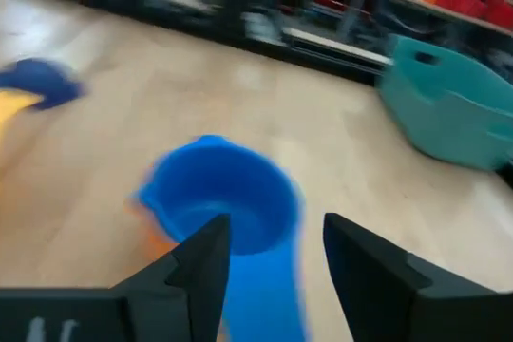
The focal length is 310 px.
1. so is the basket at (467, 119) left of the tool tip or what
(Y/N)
N.
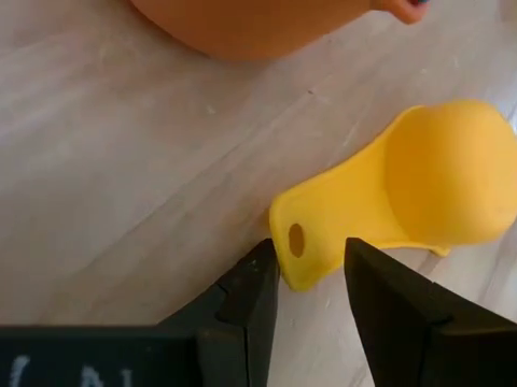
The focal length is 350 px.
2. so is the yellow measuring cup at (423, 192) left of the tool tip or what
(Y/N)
N.
